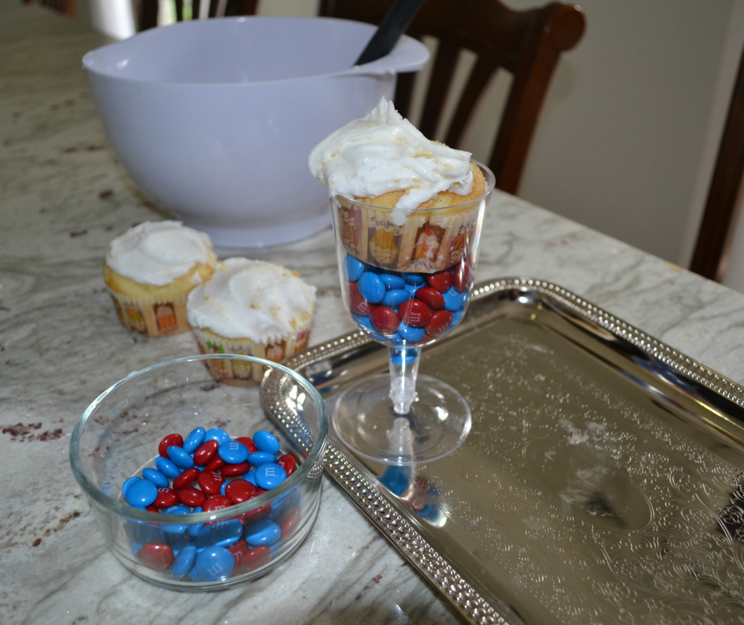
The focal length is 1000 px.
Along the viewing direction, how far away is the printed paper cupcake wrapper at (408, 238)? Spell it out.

forty-seven centimetres

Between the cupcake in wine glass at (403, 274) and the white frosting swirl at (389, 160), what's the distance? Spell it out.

six centimetres

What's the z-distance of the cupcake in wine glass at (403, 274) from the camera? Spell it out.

forty-eight centimetres

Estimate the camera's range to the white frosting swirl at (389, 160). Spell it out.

forty-seven centimetres

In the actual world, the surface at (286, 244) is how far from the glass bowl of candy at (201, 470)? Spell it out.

twenty-seven centimetres

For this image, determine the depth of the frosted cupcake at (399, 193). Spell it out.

forty-seven centimetres

